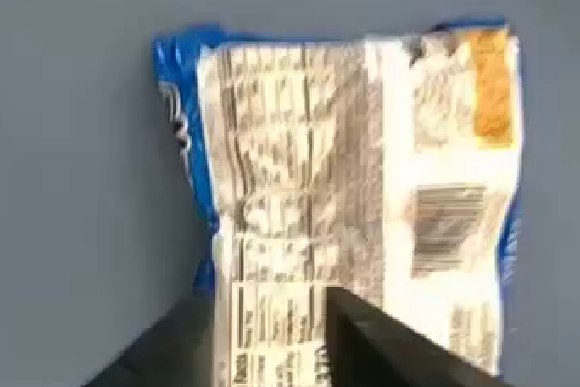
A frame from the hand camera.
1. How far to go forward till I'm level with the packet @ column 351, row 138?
6.8 cm
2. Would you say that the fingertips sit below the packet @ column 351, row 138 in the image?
yep
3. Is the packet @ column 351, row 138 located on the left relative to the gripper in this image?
nope
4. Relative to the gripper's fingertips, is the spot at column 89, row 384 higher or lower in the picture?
lower
